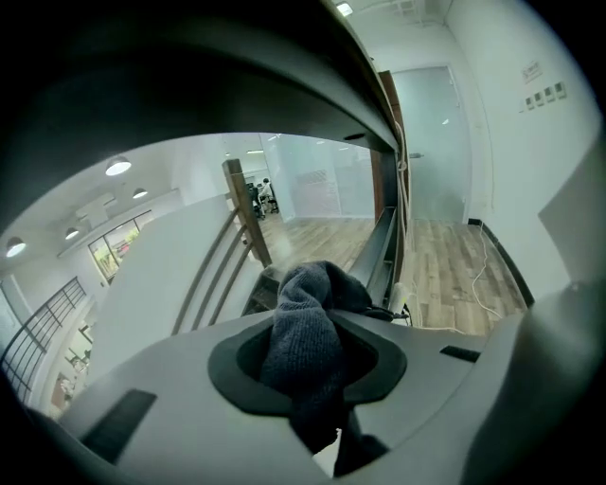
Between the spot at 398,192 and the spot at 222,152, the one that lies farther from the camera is the spot at 222,152.
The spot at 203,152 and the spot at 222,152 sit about 0.39m from each other.
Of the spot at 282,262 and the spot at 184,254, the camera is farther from the spot at 282,262.
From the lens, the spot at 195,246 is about 1.11m away.
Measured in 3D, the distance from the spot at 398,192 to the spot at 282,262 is 1.49m.
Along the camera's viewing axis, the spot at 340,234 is 2.06m out.
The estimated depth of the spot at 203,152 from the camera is 1.88m.
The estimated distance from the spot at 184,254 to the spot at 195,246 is 0.12m.
